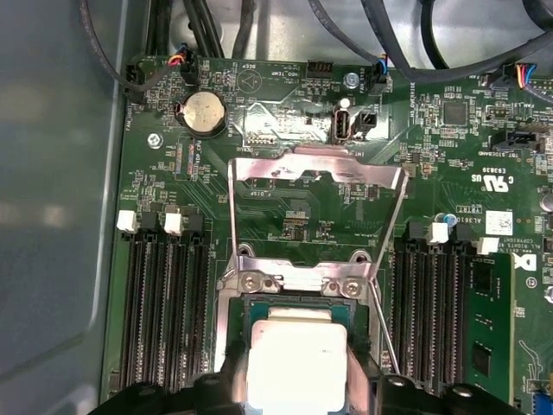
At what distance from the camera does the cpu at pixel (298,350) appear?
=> Around 14.9 centimeters.
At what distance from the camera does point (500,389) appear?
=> Around 13.1 centimeters.
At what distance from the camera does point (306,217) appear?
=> Around 16.4 centimeters.
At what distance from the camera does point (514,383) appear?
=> Around 15.9 centimeters.
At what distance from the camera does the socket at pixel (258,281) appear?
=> Around 15.6 centimeters.
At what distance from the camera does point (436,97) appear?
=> Around 16.8 centimeters.
